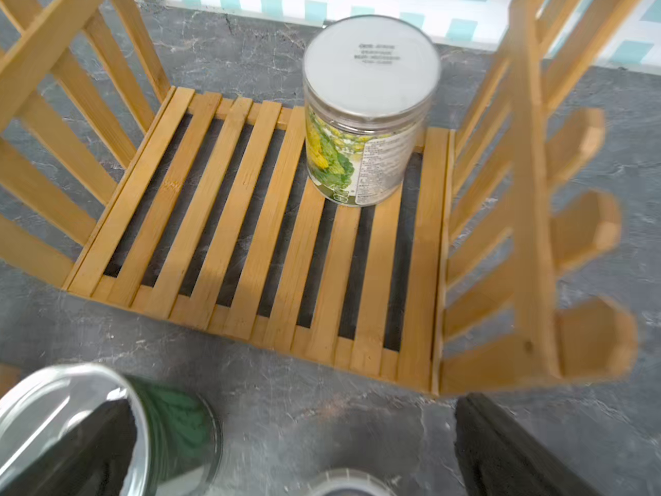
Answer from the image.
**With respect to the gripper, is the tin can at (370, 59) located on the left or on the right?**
right

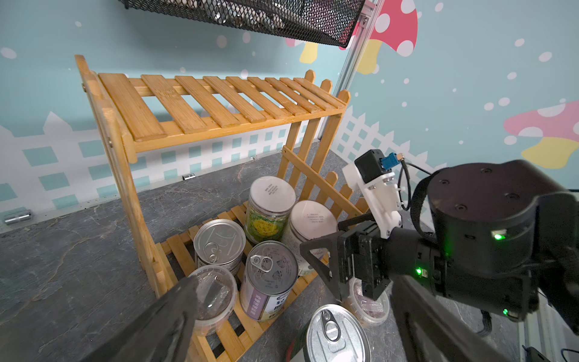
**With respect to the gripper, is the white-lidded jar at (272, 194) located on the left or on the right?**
left

